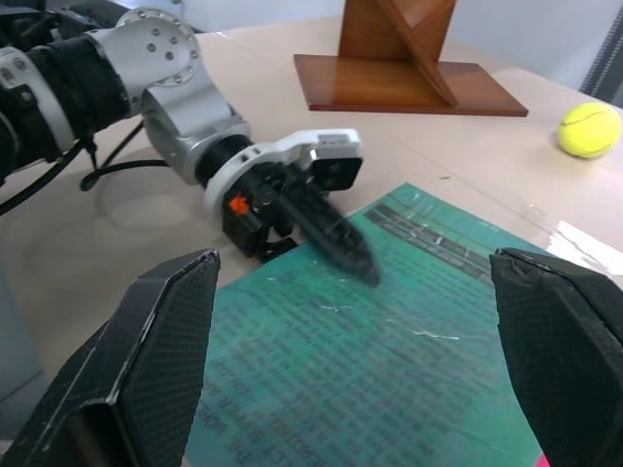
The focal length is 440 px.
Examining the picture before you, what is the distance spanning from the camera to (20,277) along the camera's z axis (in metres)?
0.26

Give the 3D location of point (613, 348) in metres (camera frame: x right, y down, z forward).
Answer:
(0.044, 0.017, 0.063)

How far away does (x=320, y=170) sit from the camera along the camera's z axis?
0.956 ft

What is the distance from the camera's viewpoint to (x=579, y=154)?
0.45 m

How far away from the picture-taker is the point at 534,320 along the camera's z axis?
8.0 cm

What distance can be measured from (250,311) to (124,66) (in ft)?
0.54

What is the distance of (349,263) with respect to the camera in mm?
252

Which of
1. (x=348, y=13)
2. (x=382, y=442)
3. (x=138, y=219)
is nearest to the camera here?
(x=382, y=442)

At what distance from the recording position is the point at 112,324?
0.221 feet

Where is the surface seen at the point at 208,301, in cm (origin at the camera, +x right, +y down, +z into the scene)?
(-2.2, 1.4, 9.3)

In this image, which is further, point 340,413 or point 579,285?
point 340,413

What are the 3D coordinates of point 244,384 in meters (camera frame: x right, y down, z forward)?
(-0.029, 0.065, 0.190)

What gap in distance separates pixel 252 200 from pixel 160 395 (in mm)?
195

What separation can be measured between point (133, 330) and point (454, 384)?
0.17 meters

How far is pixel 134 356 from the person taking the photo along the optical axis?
62 mm

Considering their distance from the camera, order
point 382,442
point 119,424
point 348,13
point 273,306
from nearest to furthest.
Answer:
1. point 119,424
2. point 382,442
3. point 273,306
4. point 348,13

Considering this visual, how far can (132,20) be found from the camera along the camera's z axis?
262 mm

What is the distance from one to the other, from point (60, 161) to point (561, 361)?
0.29 metres

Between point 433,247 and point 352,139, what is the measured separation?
92 mm

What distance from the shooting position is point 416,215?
0.33 meters

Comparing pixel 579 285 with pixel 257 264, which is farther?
pixel 257 264

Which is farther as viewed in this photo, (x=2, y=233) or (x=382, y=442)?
(x=2, y=233)

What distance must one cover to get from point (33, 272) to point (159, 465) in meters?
0.25
